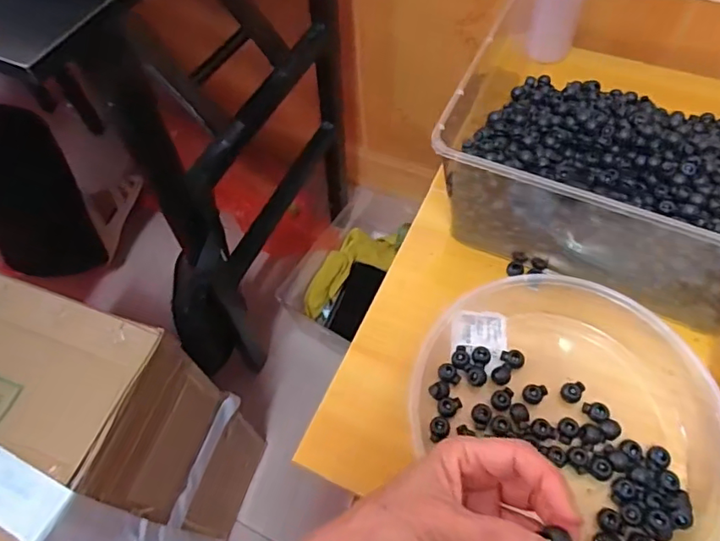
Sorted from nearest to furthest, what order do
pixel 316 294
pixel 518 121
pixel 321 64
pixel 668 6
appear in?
pixel 518 121 → pixel 668 6 → pixel 321 64 → pixel 316 294

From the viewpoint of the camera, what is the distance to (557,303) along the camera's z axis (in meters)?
0.481

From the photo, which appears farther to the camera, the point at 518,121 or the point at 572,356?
the point at 518,121

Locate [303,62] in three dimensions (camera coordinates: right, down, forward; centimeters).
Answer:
(-7.3, -27.4, 66.1)

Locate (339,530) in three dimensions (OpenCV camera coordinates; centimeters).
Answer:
(-1.0, 13.2, 28.9)

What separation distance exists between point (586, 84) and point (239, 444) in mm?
668

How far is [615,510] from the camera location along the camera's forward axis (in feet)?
1.300

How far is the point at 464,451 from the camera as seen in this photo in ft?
0.980

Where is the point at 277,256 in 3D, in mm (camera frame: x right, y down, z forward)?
(-171, -37, 1109)

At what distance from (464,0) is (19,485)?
0.743 m

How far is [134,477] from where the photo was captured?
1.797ft

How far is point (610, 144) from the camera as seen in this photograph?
0.523m

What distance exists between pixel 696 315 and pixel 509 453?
0.861 feet

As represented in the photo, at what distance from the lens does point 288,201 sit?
80.6cm

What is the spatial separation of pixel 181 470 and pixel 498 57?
64.5 cm

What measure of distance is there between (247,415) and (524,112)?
0.684m

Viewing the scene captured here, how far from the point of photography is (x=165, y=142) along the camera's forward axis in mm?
500

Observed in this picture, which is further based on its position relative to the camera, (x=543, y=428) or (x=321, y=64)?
(x=321, y=64)

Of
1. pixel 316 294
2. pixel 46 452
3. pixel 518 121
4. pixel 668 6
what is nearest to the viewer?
pixel 46 452

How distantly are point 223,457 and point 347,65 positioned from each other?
65.2 cm

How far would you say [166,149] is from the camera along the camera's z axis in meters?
0.508

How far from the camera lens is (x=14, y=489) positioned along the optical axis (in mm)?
451

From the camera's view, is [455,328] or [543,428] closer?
[543,428]
